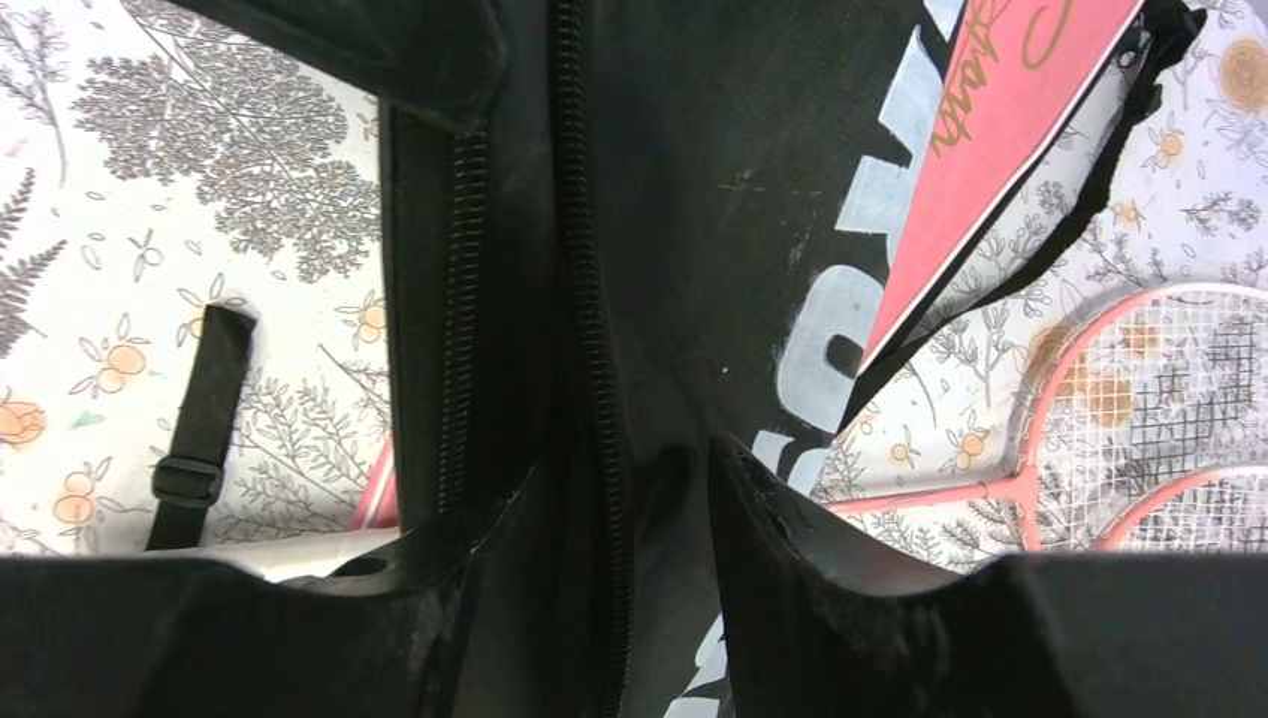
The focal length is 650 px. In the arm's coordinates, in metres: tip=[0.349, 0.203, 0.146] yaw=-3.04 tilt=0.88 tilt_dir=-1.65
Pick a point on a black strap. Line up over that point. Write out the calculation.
Black strap: pixel (187, 479)
Where the gripper would land: (636, 445)
Offset right in the image: about -0.154 m
Offset up in the image: about -0.025 m
Image right, in the arm's axes = (cos(yaw), sin(yaw)) = (cos(-3.04), sin(-3.04)) = (-0.995, -0.101)
Image up, in the arm's axes = (-sin(yaw), cos(yaw)) = (0.101, -0.995)
Move = offset right * image right + offset up * image up = -0.154 * (-0.995, -0.101) + (-0.025) * (0.101, -0.995) = (0.151, 0.040) m
Target = tip + move = (0.349, 0.203) + (0.151, 0.040) = (0.500, 0.243) m
Distance to move = sqrt(0.151^2 + 0.040^2) = 0.156 m
Lined up to begin with (within 0.02 m)? 0.156 >= 0.02, so no
